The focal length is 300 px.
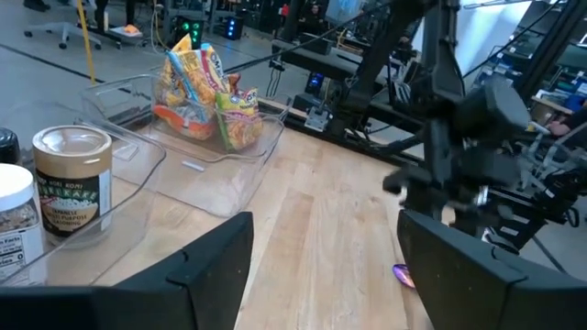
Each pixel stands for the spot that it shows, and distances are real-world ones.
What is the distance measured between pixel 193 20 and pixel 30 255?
5.18 metres

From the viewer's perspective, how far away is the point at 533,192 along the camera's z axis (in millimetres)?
812

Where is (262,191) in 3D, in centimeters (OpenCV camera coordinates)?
(-5.5, 3.9, 49.6)

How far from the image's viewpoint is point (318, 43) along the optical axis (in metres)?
1.14

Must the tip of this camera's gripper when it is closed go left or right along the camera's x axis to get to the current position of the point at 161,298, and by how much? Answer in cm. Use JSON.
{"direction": "left", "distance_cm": 3.3}

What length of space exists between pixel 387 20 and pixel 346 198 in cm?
37.5

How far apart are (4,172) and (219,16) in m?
6.03

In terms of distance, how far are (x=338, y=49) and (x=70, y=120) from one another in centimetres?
120.5

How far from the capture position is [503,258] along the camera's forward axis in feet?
0.22

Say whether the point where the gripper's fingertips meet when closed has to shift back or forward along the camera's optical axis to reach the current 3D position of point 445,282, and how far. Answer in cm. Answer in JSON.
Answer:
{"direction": "back", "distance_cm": 3.2}

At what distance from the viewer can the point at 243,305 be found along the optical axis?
0.30 m

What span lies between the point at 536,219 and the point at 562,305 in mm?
936

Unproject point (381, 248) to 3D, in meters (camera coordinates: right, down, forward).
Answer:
(0.130, 0.124, 0.454)

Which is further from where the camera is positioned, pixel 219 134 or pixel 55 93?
pixel 55 93

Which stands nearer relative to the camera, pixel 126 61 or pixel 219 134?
pixel 219 134

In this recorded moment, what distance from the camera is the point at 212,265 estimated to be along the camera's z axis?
0.227 ft

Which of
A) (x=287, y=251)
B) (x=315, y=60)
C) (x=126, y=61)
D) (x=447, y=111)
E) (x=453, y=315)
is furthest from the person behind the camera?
(x=126, y=61)

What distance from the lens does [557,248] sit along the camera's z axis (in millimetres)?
2478

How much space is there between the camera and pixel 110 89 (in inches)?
16.91

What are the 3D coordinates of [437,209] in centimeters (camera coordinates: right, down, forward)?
(17.5, 5.2, 36.7)

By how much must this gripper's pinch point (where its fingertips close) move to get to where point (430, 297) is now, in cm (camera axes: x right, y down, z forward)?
(2.9, 1.8, -2.4)

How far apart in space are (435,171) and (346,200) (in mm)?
196

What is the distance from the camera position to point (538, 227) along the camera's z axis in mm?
773

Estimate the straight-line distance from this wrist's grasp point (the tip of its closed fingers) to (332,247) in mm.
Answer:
331

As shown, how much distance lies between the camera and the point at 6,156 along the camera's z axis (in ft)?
0.80

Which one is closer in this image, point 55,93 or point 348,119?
point 348,119

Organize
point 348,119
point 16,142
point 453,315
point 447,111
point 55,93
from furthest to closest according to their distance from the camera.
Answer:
point 55,93, point 348,119, point 447,111, point 16,142, point 453,315
